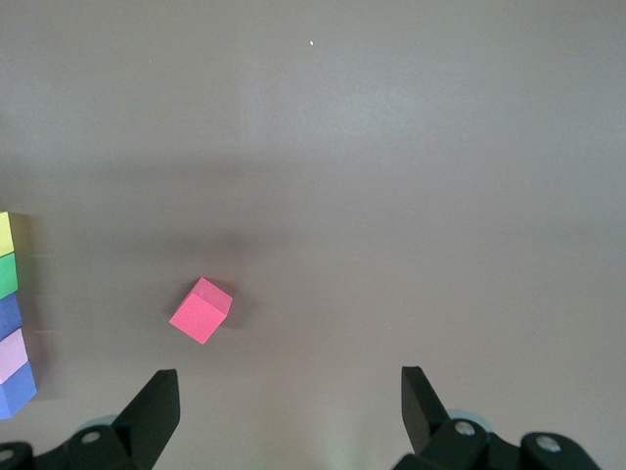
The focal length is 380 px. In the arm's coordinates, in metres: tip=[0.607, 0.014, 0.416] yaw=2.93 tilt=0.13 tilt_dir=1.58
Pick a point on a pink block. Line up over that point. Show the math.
Pink block: pixel (205, 307)
Where the gripper would land: (296, 208)
Gap right in the image ≈ -0.132 m
Gap up in the image ≈ -0.131 m
Image right, in the arm's axes = (cos(yaw), sin(yaw)) = (cos(2.93), sin(2.93)) = (-0.978, 0.210)
Image up, in the arm's axes = (-sin(yaw), cos(yaw)) = (-0.210, -0.978)
Move = gap right * image right + gap up * image up = -0.132 * (-0.978, 0.210) + (-0.131) * (-0.210, -0.978) = (0.157, 0.100) m
Goal = tip + move = (0.607, 0.014) + (0.157, 0.100) = (0.764, 0.114) m
Length of the move = sqrt(0.157^2 + 0.100^2) = 0.186 m
Lined up before the move (within 0.02 m)? 0.186 >= 0.02, so no
